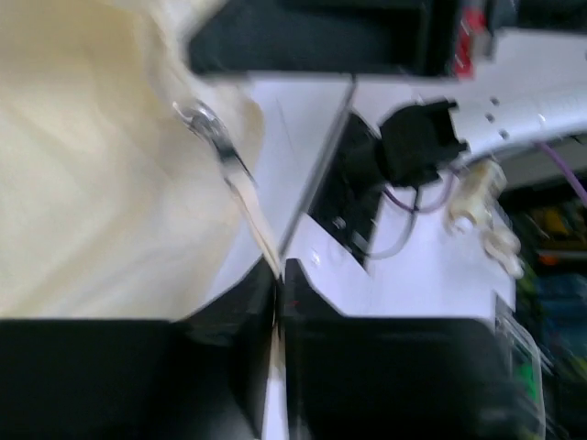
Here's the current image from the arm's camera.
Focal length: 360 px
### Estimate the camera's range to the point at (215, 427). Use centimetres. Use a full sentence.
Along the camera's viewing axis, the point at (215, 427) is 5.2 cm out.

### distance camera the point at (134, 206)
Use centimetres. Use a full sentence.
Along the camera's viewing axis, the point at (134, 206) is 29.0 cm out.

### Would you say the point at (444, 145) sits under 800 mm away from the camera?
yes

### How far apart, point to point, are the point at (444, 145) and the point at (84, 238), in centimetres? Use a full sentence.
The Euclidean distance from the point at (444, 145) to the point at (84, 238) measures 34.0 cm.

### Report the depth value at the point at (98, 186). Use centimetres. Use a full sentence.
In camera coordinates, the point at (98, 186) has a depth of 27.5 cm.

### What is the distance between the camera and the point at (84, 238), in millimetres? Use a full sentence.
In this image, the depth of the point at (84, 238) is roughly 259 mm.

